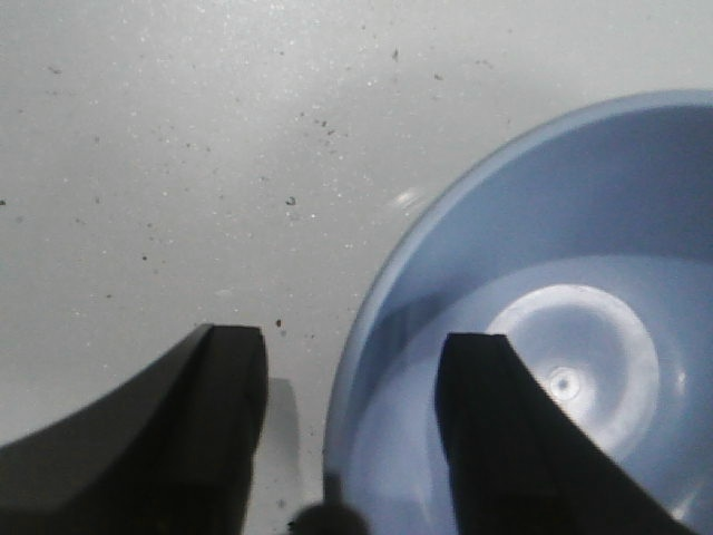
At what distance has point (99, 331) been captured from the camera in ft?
0.486

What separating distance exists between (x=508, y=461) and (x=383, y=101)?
10.4 cm

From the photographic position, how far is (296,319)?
0.152 m

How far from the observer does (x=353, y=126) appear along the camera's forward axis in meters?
0.153

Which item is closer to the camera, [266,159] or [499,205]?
[499,205]

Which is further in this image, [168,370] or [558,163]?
[558,163]

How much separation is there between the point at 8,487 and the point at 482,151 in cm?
13.1

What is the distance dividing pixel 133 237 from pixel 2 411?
5.7 cm

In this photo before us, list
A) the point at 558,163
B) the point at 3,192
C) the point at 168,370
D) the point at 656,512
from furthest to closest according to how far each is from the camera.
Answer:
the point at 3,192
the point at 558,163
the point at 168,370
the point at 656,512

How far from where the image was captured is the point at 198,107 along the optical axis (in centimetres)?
15.0

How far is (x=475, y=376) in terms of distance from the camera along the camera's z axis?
0.098 meters

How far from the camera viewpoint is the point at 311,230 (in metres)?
0.152

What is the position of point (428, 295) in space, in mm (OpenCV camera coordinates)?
(18, 13, 135)

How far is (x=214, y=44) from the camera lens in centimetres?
15.0

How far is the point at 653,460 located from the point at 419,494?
69mm

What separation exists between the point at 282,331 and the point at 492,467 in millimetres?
84

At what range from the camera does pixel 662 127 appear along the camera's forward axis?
0.350 ft

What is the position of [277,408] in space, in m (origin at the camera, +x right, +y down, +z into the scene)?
(-0.022, 0.046, 0.151)

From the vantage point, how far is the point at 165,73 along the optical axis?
0.149 m

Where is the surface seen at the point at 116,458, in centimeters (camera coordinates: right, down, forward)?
(-3.0, 2.7, 6.8)

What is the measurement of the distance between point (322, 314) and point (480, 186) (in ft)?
0.223

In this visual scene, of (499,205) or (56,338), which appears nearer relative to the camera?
(499,205)

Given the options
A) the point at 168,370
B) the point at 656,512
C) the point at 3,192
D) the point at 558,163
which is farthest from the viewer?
the point at 3,192
